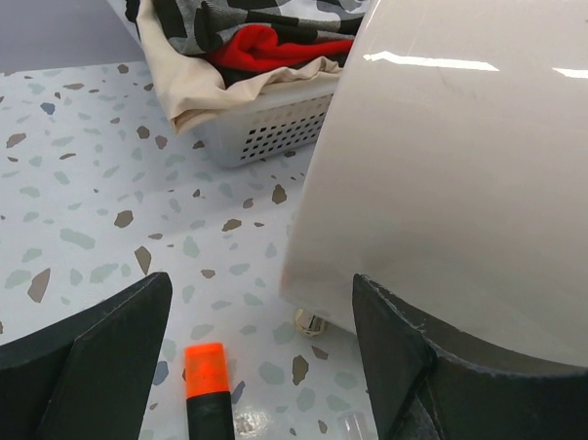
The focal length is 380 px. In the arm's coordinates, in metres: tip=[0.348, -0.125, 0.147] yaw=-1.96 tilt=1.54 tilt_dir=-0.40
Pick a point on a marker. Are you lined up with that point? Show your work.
Marker: at (210, 408)
Where the gripper would land if lowered vertically: (244, 388)
Error right in the image ≈ -0.021 m
Error up in the image ≈ -0.017 m
Image right, in the arm's axes = (cos(yaw), sin(yaw)) = (cos(-1.96), sin(-1.96)) = (-0.379, -0.925)
Image up, in the arm's axes = (-sin(yaw), cos(yaw)) = (0.925, -0.379)
Move = error right · image right + error up · image up = -0.021 · (-0.379, -0.925) + (-0.017) · (0.925, -0.379) = (-0.008, 0.026) m
New position = tip + move = (0.348, -0.125) + (-0.008, 0.026) = (0.340, -0.099) m
Distance to move = √((-0.008)² + 0.026²) = 0.027 m
Lined up (within 0.02 m)? 0.027 ≥ 0.02, so no
